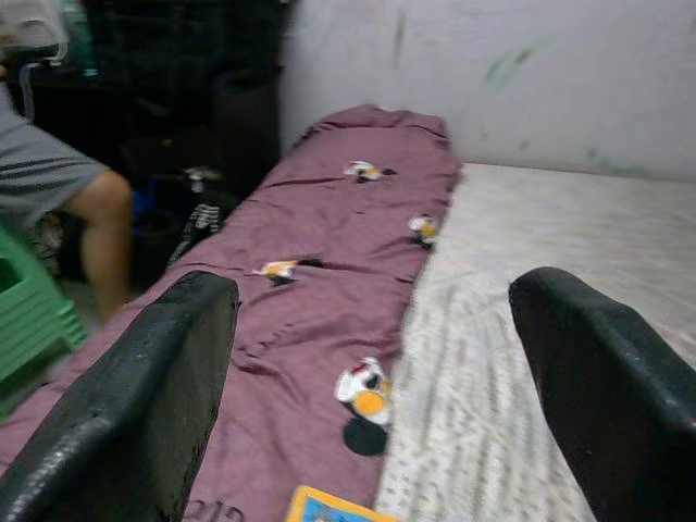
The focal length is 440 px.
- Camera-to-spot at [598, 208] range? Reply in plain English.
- It's about 41 inches away.
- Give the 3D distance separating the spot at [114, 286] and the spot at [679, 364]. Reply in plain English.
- 47 inches
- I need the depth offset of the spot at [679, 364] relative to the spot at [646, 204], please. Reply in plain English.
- Depth difference is -39 inches.
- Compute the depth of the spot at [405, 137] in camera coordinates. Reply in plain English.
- Roughly 48 inches from the viewpoint.
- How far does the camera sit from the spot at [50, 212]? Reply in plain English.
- Close to 37 inches.
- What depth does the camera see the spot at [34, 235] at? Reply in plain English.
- Looks like 39 inches.
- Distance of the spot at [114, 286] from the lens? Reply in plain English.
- It's about 42 inches away.
